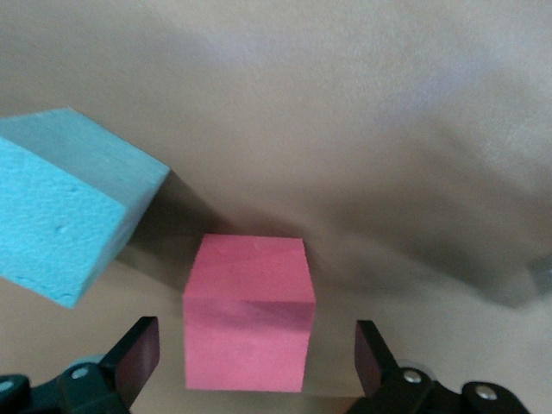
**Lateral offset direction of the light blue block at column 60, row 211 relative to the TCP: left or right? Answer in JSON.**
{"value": "left"}

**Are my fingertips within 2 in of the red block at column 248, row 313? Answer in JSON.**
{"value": true}

